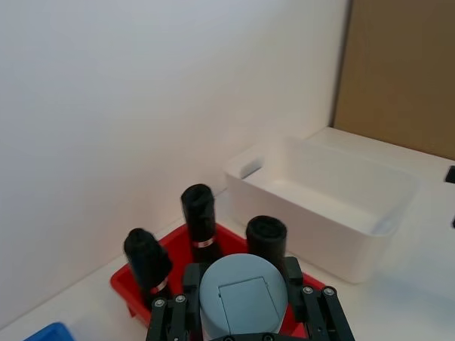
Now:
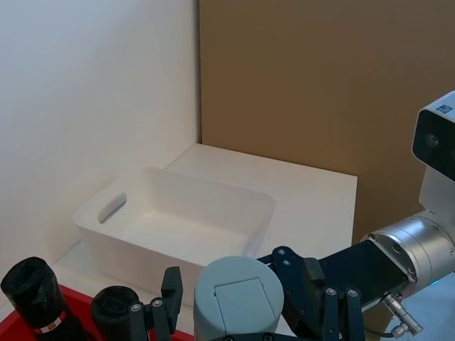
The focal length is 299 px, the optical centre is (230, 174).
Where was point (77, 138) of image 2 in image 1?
[232, 102]
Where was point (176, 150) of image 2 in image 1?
[308, 130]
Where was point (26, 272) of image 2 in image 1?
[197, 193]
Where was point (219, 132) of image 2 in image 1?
[355, 117]
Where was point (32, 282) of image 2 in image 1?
[201, 201]
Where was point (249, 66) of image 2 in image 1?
[401, 45]
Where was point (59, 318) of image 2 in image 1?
[211, 239]
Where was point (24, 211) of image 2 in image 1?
[187, 157]
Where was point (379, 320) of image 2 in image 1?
out of view
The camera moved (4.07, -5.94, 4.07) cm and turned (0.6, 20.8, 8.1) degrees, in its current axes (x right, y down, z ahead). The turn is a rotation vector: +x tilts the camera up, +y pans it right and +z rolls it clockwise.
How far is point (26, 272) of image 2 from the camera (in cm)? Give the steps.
Same point in image 1: (197, 193)
Lens distortion: small
Corrected for the turn = (197, 193) rotated by (-0.6, -20.8, -8.1) degrees = (81, 212)
Shift in y = 212 - 272 = -60 px
Pixels from centre = 212 - 174 = 38 px
Depth = (focal length * move down - pixels from centre * move ahead) / shift = (299 * (-5.94) - 38 * 4.07) / (-60) = (-1776.06 - 154.66) / (-60) = -1930.72 / (-60) = 32.2 cm
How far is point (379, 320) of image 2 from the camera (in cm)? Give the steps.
Same point in image 1: out of view, so can't triangulate
Depth ~ 101.4 cm
